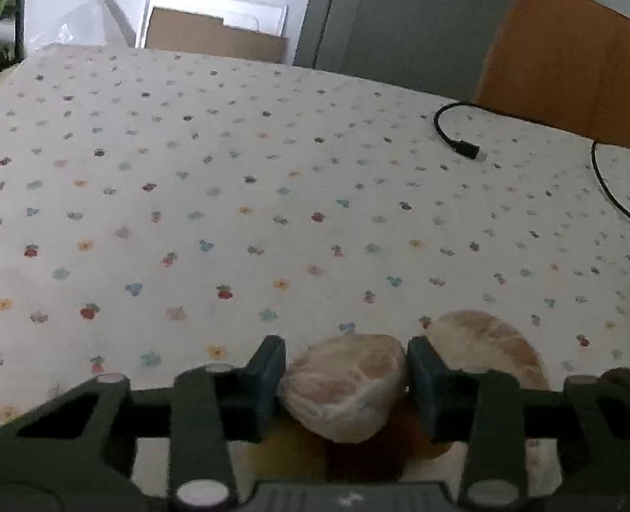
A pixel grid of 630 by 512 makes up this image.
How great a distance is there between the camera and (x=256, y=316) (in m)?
0.20

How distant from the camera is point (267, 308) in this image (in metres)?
0.20

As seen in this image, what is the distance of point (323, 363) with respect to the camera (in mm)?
134

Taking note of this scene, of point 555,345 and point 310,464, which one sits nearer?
point 310,464

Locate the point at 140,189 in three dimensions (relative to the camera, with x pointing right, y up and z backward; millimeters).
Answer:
(-89, 33, -240)

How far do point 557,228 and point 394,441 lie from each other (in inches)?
8.99

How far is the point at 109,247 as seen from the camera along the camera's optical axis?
205 mm

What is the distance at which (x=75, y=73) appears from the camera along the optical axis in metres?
0.33

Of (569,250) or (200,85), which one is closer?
(569,250)

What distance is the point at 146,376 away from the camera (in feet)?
0.53

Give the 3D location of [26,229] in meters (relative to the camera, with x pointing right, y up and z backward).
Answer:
(-0.132, 0.011, -0.199)

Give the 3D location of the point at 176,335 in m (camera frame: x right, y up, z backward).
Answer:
(-0.052, -0.030, -0.179)

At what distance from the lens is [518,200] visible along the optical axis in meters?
0.32

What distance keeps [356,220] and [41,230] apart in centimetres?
15.8

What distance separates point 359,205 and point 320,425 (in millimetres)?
165

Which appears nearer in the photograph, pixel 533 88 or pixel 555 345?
pixel 555 345

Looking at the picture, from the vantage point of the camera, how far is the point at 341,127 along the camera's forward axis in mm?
344

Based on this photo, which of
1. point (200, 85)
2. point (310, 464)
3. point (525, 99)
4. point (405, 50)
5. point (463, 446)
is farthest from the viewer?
point (405, 50)

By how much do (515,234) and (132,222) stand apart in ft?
0.71

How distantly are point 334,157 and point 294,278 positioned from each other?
0.12 metres

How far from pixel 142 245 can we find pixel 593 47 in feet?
2.30

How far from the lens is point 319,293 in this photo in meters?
0.21

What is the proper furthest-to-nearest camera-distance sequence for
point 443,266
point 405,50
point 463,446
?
point 405,50 → point 443,266 → point 463,446
